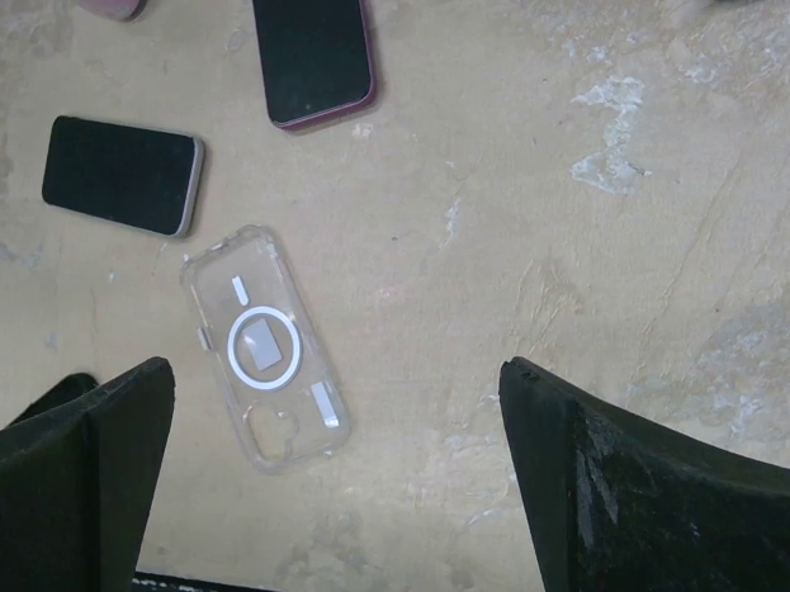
Question: If the gripper visits the phone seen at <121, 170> and then comes home, is the homeward part of the trip rightward as seen from the wrist camera?
Answer: yes

Question: To tow the case seen at <255, 330> toward the nearer side edge of the picture, do you pull it left?
Answer: yes

